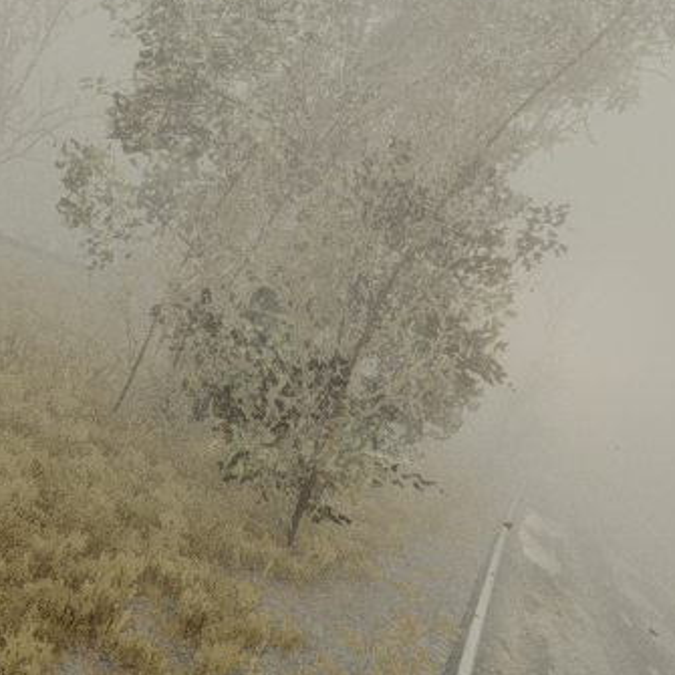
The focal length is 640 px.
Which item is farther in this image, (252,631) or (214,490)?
(214,490)

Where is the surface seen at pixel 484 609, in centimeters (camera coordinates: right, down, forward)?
(282, 532, 1348)

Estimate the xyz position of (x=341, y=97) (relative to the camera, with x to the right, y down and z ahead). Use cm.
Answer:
(4, -477, 1249)

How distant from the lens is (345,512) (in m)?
14.7

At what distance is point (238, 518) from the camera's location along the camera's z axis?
10638mm

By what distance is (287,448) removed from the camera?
10.6 m

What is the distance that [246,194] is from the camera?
41.2 ft

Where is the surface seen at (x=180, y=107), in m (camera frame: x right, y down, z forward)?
(-2.91, -4.23, 11.33)

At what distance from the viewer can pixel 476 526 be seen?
930 inches

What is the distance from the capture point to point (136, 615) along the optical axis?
7.08 m

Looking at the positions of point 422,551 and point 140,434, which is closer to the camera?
point 140,434

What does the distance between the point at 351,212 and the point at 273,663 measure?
840 centimetres

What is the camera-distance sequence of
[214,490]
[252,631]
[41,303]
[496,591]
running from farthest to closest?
[41,303] → [496,591] → [214,490] → [252,631]

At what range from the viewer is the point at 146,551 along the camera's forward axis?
27.1 ft

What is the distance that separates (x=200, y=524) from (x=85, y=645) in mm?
3528

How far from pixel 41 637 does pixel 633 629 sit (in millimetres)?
16974

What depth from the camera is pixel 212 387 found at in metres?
10.9

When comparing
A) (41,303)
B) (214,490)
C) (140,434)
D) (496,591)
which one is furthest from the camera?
(41,303)

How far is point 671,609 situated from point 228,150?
24.2 metres

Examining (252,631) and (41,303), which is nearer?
(252,631)

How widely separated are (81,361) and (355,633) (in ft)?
34.6
